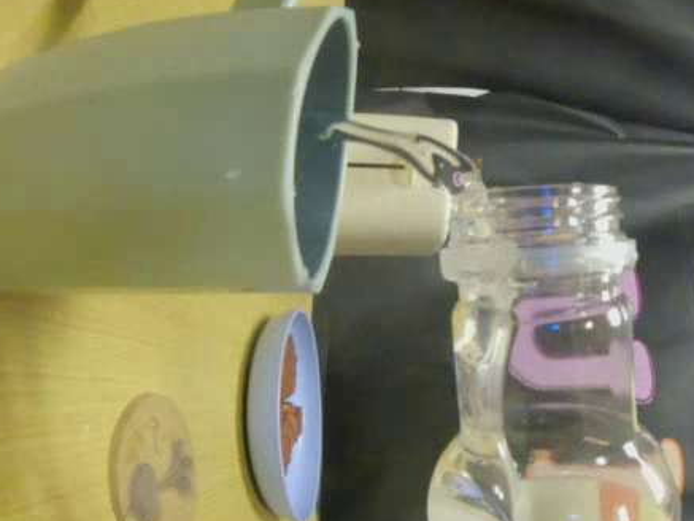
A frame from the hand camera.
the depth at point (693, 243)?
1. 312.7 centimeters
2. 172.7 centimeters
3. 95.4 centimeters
3.
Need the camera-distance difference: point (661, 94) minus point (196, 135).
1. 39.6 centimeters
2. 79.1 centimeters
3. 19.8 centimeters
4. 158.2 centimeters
2.
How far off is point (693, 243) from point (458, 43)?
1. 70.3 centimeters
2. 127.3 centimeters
1.
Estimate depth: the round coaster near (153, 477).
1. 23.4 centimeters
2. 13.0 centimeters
1.
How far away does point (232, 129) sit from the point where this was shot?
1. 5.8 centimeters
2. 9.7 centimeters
2.
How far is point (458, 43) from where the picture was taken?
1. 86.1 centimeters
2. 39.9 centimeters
1.
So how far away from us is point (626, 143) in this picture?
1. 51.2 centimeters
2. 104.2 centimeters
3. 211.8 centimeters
2.
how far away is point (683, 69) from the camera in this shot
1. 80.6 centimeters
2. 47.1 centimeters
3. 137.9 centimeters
1.
